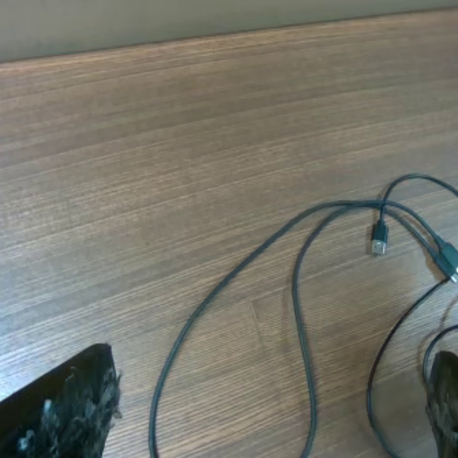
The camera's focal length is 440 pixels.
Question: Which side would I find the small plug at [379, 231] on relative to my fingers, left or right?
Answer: right

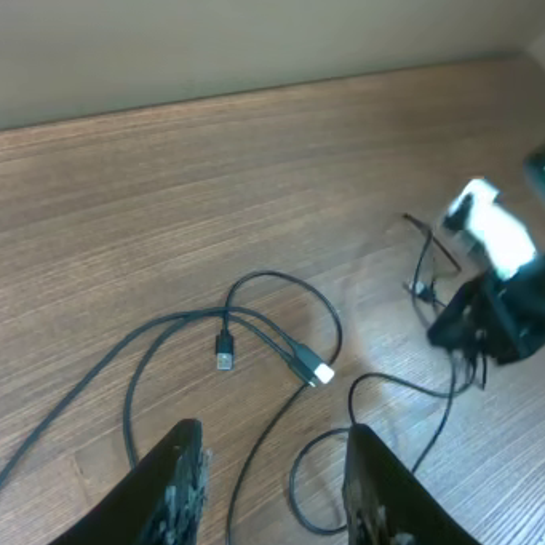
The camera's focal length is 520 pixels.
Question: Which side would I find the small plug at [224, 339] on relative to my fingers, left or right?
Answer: left

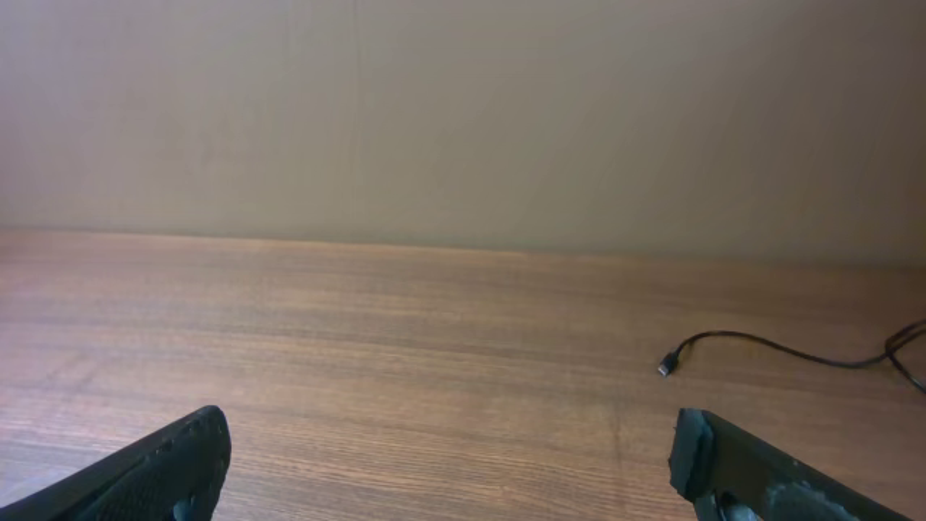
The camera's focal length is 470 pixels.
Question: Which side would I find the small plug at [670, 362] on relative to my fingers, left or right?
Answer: right

